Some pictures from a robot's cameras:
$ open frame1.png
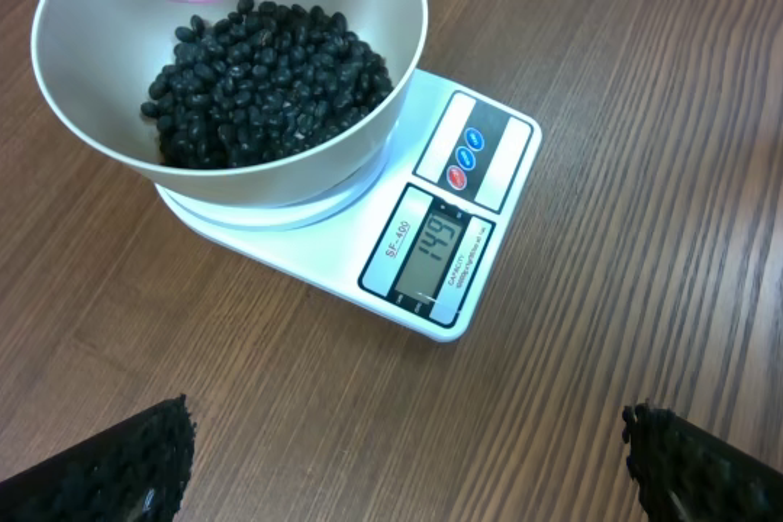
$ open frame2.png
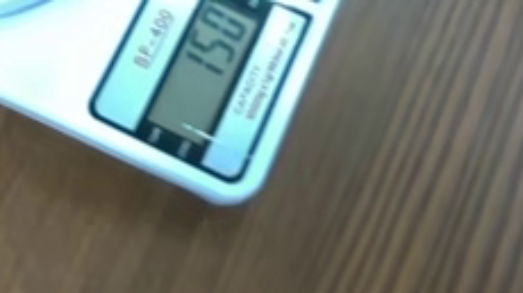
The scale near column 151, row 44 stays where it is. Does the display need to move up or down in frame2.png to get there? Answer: up
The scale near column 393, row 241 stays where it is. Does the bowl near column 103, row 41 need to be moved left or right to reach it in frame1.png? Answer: right
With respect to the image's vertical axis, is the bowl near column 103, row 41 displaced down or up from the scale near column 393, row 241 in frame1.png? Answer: up
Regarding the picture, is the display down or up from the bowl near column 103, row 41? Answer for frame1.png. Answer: down
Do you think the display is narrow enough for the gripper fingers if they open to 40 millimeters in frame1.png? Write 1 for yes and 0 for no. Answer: 1
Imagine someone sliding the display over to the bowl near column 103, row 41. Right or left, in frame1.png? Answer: left
